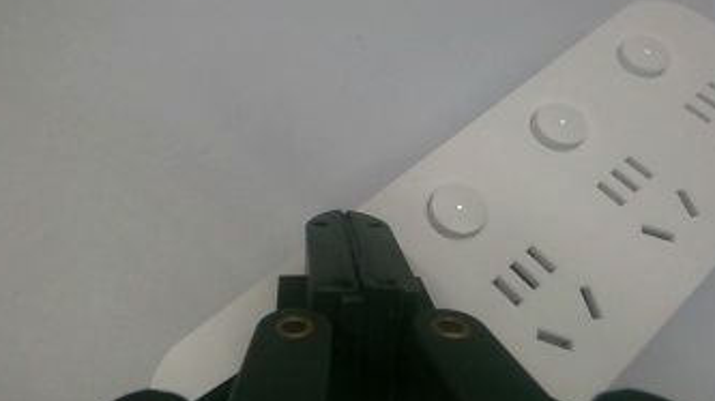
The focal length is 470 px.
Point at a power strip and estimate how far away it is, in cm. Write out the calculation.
Pixel: (565, 217)
Edges: (520, 86), (688, 293)
Size in pixels = √((688 - 520)² + (293 - 86)²) = 267 px
Real size ≈ 7.1 cm
Distance from the camera = focal length × real size / size in pixels = 470 × 7.1 / 267 = 12.5 cm
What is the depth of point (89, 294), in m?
0.139
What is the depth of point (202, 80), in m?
0.177
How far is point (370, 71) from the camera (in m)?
0.181
